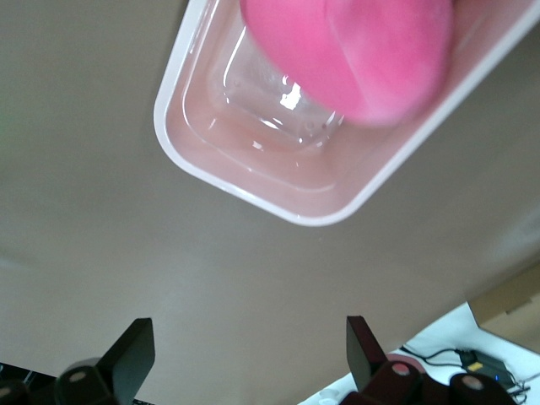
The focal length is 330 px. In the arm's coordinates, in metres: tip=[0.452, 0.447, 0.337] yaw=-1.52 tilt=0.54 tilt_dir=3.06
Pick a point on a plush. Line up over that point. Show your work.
Plush: at (368, 59)
Going straight down, the gripper lands at: (279, 96)
Gap right in the image ~ 0.077 m
Gap up in the image ~ 0.081 m
Image right, in the arm's axes = (cos(yaw), sin(yaw)) = (cos(-1.52), sin(-1.52)) = (0.051, -0.999)
Image up, in the arm's axes = (-sin(yaw), cos(yaw)) = (0.999, 0.051)
Move = gap right * image right + gap up * image up = 0.077 * (0.051, -0.999) + 0.081 * (0.999, 0.051) = (0.085, -0.073) m
Goal = tip + move = (0.452, 0.447) + (0.085, -0.073) = (0.537, 0.374) m
Distance to move = sqrt(0.085**2 + (-0.073)**2) = 0.112 m
Lined up before the move (within 0.02 m)? 0.112 >= 0.02, so no
